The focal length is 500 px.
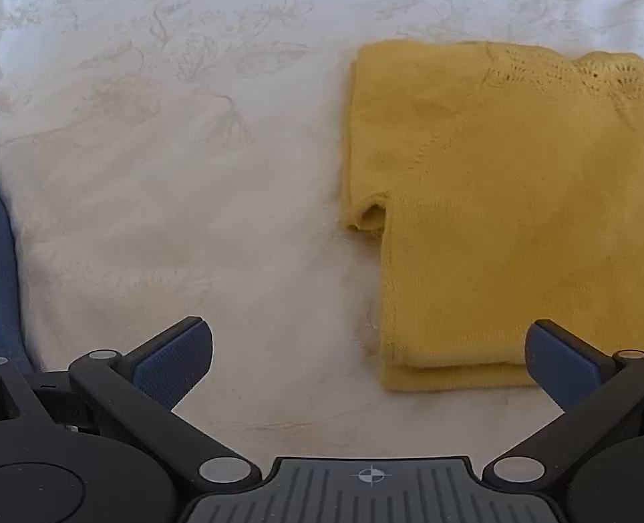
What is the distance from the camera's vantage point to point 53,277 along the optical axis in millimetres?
298

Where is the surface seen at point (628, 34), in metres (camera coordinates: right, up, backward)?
(0.274, 0.200, -0.351)

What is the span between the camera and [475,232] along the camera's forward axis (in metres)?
0.24

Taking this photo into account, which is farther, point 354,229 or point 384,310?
point 354,229

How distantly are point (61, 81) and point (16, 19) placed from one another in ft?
0.75

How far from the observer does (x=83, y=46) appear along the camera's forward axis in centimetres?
44.7

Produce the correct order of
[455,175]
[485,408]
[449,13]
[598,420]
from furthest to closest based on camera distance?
[449,13] → [455,175] → [485,408] → [598,420]

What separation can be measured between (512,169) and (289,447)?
0.19m

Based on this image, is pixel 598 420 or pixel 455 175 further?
pixel 455 175

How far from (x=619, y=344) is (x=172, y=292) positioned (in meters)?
0.24

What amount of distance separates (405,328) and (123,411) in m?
0.15

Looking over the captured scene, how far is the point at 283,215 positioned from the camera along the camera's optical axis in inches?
11.67

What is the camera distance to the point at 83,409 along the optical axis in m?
0.09

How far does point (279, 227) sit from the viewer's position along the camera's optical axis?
0.961 ft

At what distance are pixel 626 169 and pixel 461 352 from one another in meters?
0.15

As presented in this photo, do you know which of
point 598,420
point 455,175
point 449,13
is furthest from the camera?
point 449,13

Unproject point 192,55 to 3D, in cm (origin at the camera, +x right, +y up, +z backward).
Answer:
(-11.7, 17.7, -40.0)

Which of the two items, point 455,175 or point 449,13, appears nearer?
point 455,175

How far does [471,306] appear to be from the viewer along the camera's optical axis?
22.2cm

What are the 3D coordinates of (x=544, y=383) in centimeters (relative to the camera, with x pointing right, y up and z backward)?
(5.9, -3.4, -12.1)

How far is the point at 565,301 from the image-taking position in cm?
21.7

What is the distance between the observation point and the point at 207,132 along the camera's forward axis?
344 millimetres

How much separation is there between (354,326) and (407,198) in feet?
0.23
